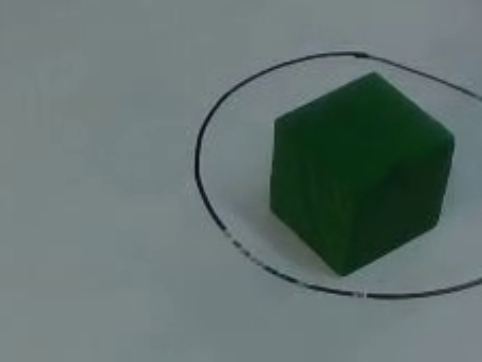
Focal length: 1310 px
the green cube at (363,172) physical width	76mm
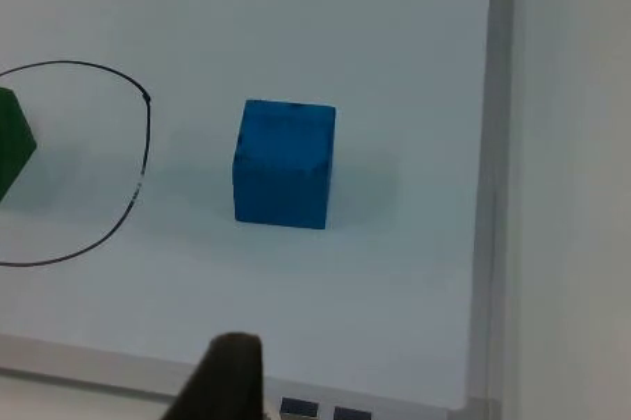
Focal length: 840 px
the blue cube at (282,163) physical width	50mm
